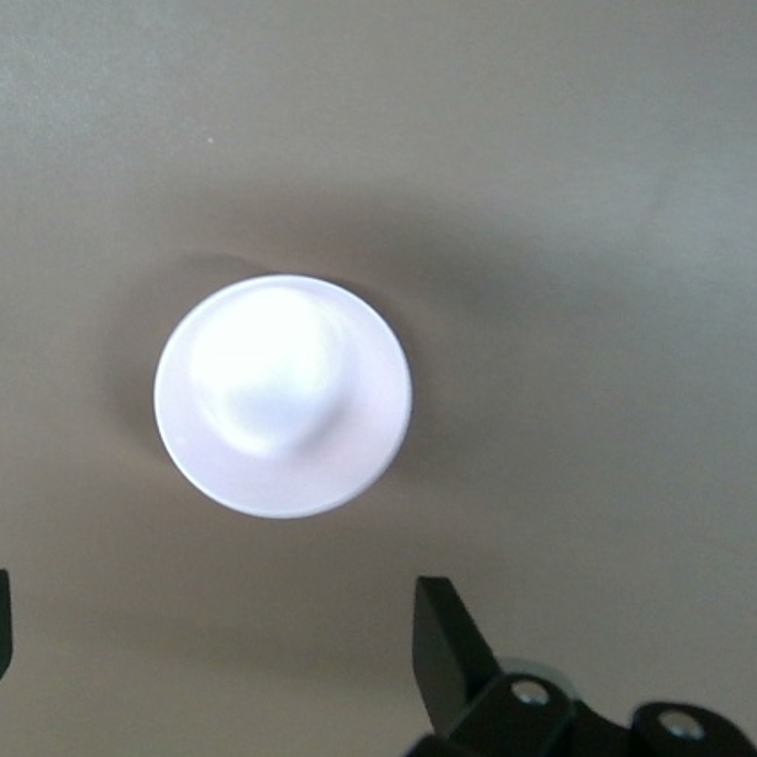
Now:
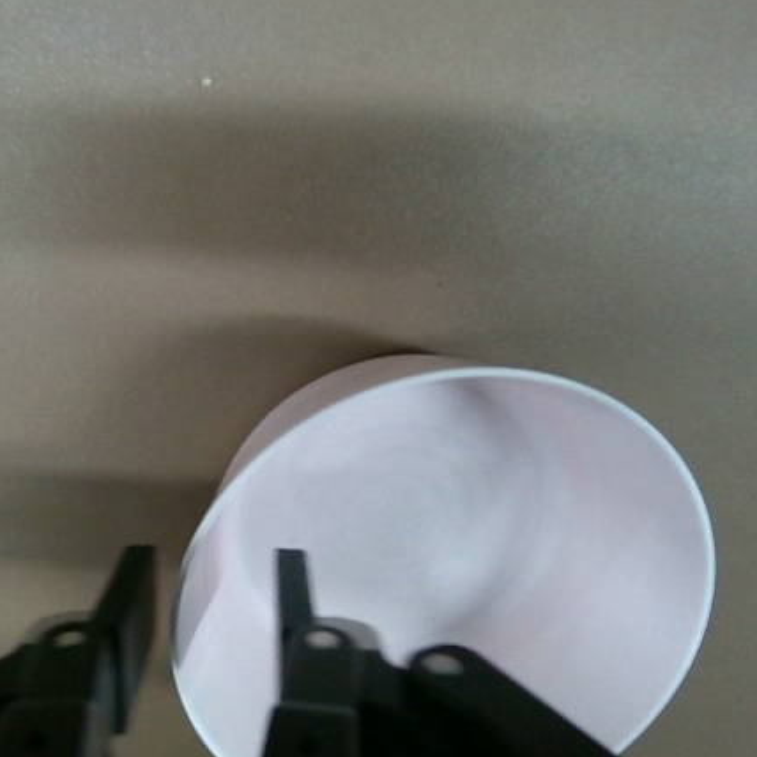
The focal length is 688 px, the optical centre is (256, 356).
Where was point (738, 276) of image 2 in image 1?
[461, 269]
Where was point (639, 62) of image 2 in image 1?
[411, 158]
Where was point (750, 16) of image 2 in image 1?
[465, 145]
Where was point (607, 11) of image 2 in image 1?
[396, 133]
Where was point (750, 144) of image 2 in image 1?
[466, 204]
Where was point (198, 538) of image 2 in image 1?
[172, 336]
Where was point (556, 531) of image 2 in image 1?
[354, 386]
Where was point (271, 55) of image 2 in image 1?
[238, 133]
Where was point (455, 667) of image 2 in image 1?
on the gripper
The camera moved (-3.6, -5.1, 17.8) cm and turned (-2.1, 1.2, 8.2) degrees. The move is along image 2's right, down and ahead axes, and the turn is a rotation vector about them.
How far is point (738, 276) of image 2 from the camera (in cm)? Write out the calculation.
In image 1: (461, 269)
Lens distortion: small
Corrected for the turn = (461, 269) rotated by (2.1, -1.2, -8.2) degrees = (430, 217)
Disparity in x = 430 − 738 = -308 px
Pixels from centre = 430 − 256 = 174 px
Depth = (focal length × move right − pixels from centre × move ahead) ÷ disparity = (688 × (-3.6) − 174 × 17.8) ÷ (-308) = (-2476.8 − 3097.2) ÷ (-308) = -5574 ÷ (-308) = 18.1 cm
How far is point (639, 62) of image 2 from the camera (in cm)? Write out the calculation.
In image 1: (411, 158)
Lens distortion: small
Corrected for the turn = (411, 158) rotated by (2.1, -1.2, -8.2) degrees = (366, 112)
Disparity in x = 366 − 639 = -273 px
Pixels from centre = 366 − 256 = 110 px
Depth = (focal length × move right − pixels from centre × move ahead) ÷ disparity = (688 × (-3.6) − 110 × 17.8) ÷ (-273) = (-2476.8 − 1958) ÷ (-273) = -4434.8 ÷ (-273) = 16.2 cm
